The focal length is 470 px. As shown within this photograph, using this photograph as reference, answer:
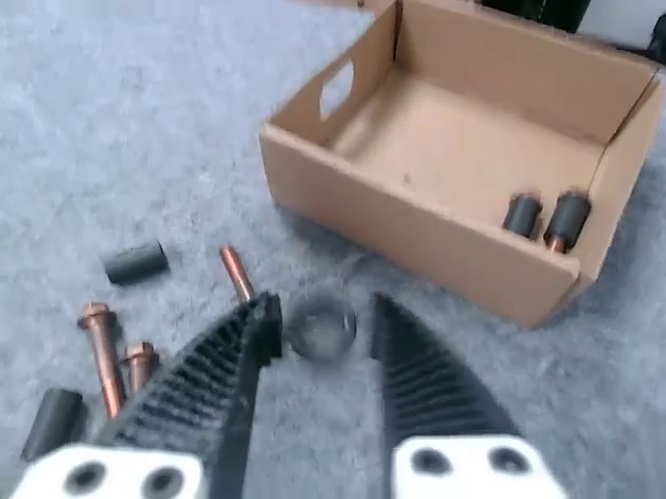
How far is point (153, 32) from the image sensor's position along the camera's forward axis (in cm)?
46.3

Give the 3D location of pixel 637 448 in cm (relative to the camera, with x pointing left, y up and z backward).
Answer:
(-15.5, -10.2, -23.4)

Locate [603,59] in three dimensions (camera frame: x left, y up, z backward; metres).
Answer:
(-0.184, 0.122, -0.314)

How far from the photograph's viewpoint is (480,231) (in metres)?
0.231

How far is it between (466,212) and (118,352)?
9.26 inches

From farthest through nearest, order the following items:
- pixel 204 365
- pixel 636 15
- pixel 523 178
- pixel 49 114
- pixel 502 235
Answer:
pixel 636 15 > pixel 49 114 > pixel 523 178 > pixel 502 235 > pixel 204 365

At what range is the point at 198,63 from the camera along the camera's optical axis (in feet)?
1.405

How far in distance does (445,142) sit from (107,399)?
281 mm

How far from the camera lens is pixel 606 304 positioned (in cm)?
28.0

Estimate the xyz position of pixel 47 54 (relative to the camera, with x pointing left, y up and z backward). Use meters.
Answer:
(0.267, 0.182, -0.454)

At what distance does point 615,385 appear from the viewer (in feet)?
0.826

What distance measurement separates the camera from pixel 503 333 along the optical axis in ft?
0.883

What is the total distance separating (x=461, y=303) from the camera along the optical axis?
0.280m

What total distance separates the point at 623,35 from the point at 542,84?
1173mm

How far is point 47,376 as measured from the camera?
267 millimetres

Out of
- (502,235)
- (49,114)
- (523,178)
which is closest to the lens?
(502,235)

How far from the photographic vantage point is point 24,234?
1.064ft

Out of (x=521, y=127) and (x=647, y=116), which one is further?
(x=521, y=127)

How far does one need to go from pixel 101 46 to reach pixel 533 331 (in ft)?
1.479

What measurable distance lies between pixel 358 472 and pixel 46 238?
0.252 meters

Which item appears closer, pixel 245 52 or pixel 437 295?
pixel 437 295

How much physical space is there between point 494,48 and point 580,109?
0.251ft

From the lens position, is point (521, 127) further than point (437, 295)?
Yes
